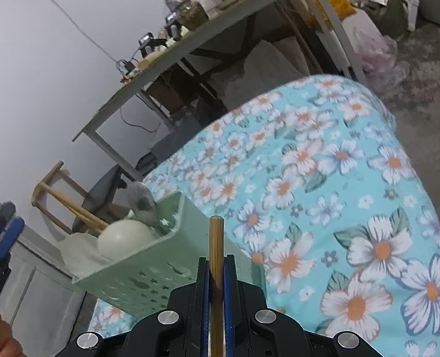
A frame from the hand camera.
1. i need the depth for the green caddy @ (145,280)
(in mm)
241 millimeters
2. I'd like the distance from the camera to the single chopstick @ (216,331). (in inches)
4.1 inches
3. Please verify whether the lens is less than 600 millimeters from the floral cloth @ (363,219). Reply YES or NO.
YES
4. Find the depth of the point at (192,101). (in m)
1.399 meters
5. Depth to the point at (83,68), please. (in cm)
188.7 centimeters
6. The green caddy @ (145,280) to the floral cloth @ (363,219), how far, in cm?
23.3 centimeters
